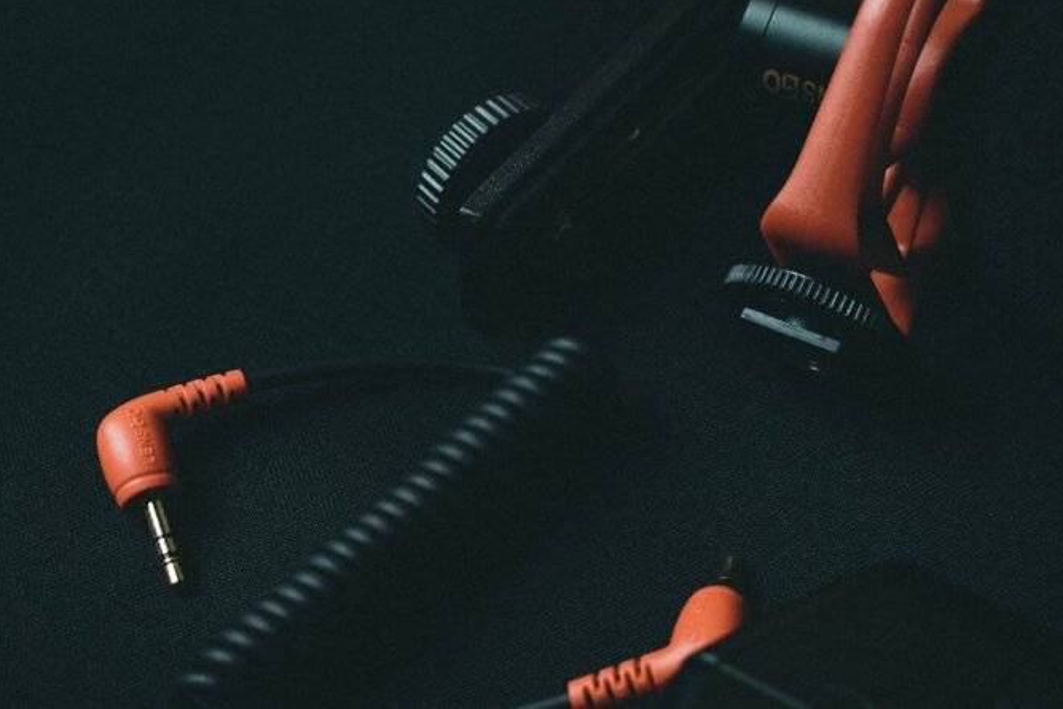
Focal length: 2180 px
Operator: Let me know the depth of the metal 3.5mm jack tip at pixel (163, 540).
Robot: ~0.337 m.
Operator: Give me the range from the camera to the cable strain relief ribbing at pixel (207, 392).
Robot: ~0.346 m.
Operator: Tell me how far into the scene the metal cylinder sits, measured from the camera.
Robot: ~0.336 m.
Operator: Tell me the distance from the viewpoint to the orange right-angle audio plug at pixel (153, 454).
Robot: ~0.339 m.
